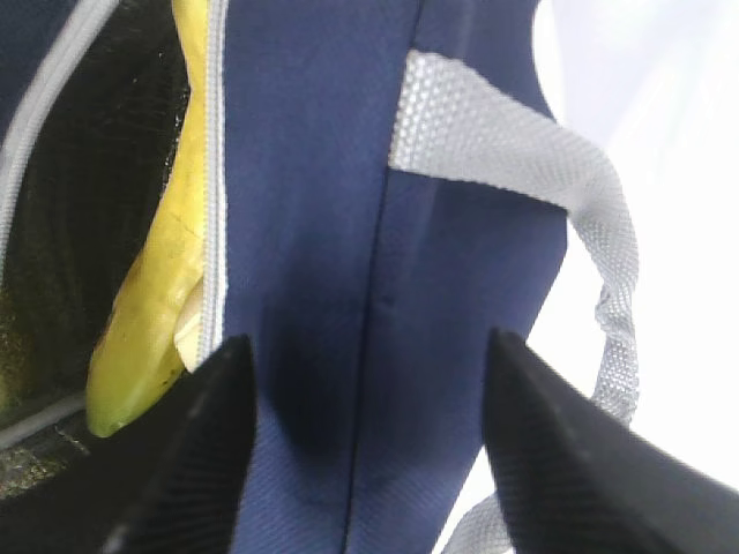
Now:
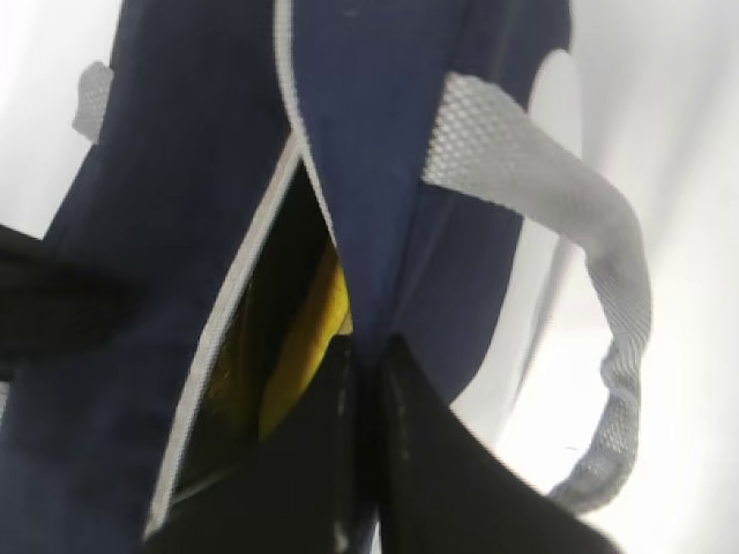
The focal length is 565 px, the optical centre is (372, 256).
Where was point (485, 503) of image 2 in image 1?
on the gripper
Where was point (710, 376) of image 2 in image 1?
out of view
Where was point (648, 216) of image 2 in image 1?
out of view
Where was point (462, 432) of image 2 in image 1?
on the gripper
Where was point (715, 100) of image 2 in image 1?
out of view
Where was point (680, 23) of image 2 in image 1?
out of view
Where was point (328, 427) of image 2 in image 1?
on the gripper
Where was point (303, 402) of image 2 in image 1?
on the gripper
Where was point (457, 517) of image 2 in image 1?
on the gripper
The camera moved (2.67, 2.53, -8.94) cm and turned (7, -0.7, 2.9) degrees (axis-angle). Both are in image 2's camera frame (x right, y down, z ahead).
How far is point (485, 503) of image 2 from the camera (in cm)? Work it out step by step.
Match in image 1: it moves with the camera, so can't triangulate
Estimated depth ≈ 6.4 cm
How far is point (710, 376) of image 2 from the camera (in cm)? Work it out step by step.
Match in image 1: out of view, so can't triangulate
Estimated depth ≈ 30.6 cm
